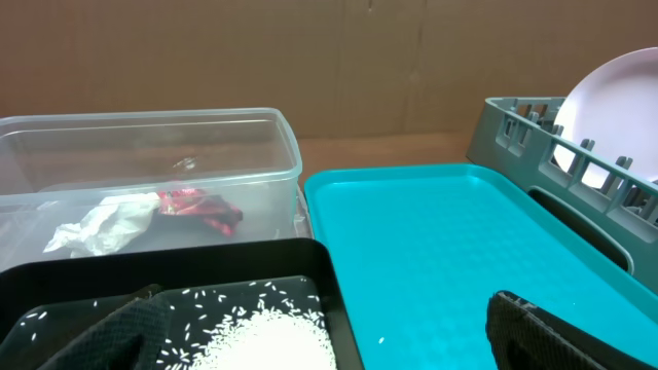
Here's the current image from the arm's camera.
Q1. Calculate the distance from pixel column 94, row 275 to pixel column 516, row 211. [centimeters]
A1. Roughly 48.1 centimeters

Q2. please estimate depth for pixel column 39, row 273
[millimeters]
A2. Roughly 274 millimeters

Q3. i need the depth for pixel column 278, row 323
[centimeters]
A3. Roughly 28.1 centimeters

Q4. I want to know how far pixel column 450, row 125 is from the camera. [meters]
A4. Roughly 0.687 meters

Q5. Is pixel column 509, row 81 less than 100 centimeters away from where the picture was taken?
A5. Yes

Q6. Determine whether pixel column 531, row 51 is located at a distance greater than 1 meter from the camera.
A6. No

